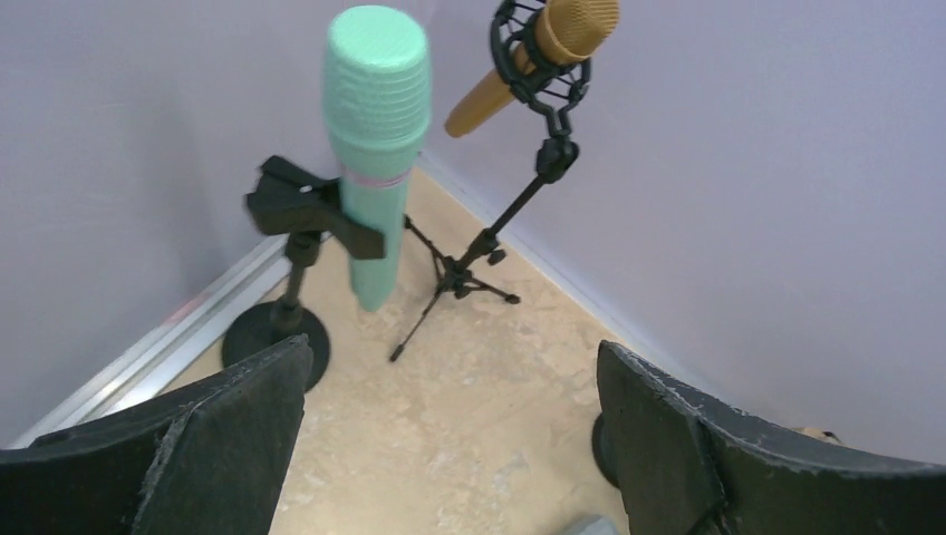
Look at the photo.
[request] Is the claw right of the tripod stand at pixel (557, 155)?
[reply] No
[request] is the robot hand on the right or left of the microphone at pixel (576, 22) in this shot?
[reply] Left
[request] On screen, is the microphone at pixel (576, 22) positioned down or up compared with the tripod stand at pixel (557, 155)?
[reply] Up
